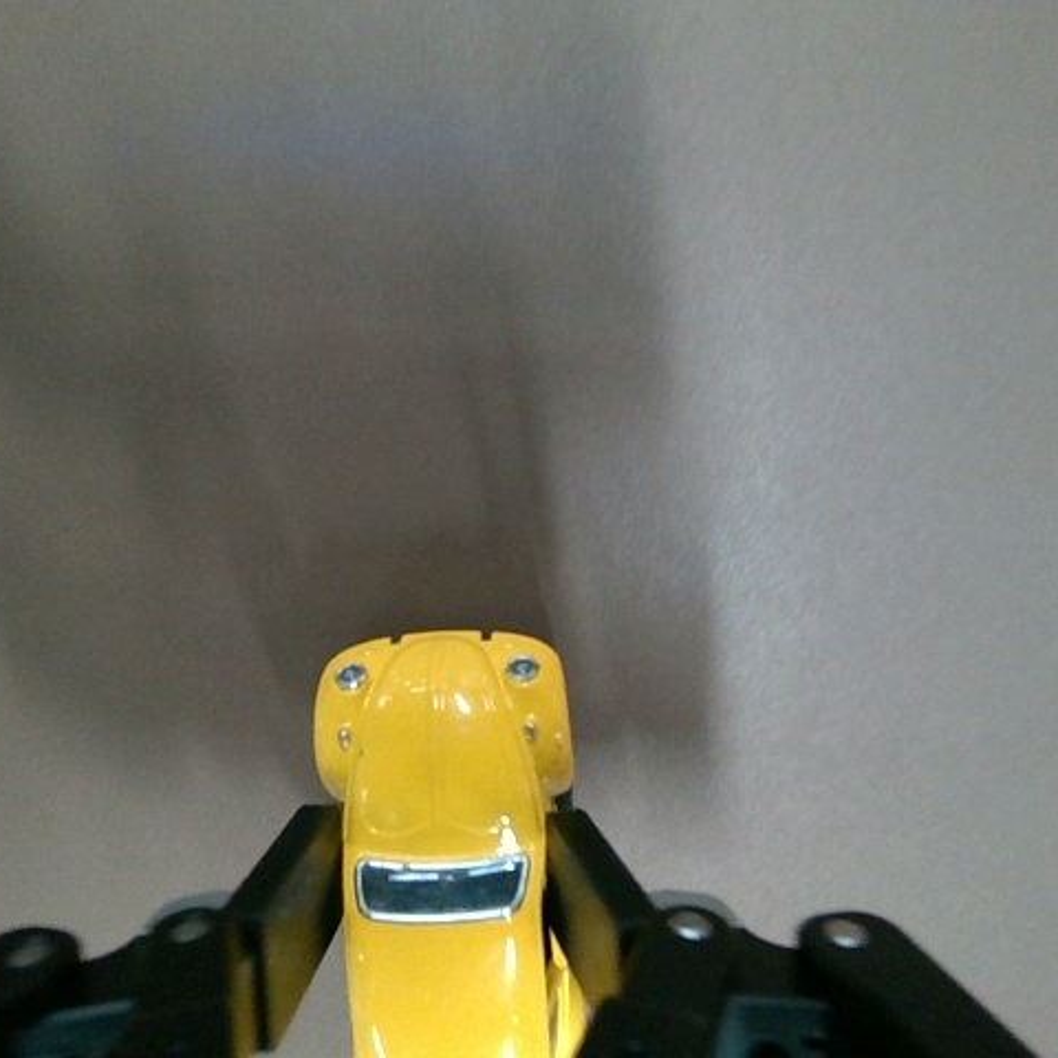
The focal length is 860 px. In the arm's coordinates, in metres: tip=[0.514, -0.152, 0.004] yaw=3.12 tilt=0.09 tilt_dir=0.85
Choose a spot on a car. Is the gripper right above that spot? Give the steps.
Car: at (441, 847)
Going straight down, the gripper lands at: (447, 842)
Offset right in the image: about 0.003 m
Offset up in the image: about 0.017 m
Image right, in the arm's axes = (cos(yaw), sin(yaw)) = (cos(3.12), sin(3.12)) = (-1.000, 0.022)
Image up, in the arm's axes = (-sin(yaw), cos(yaw)) = (-0.022, -1.000)
Move = offset right * image right + offset up * image up = 0.003 * (-1.000, 0.022) + 0.017 * (-0.022, -1.000) = (-0.003, -0.017) m
New position = tip + move = (0.514, -0.152) + (-0.003, -0.017) = (0.511, -0.169) m
Distance to move = sqrt((-0.003)^2 + (-0.017)^2) = 0.017 m
Lined up (within 0.02 m)? 0.017 < 0.02, so yes
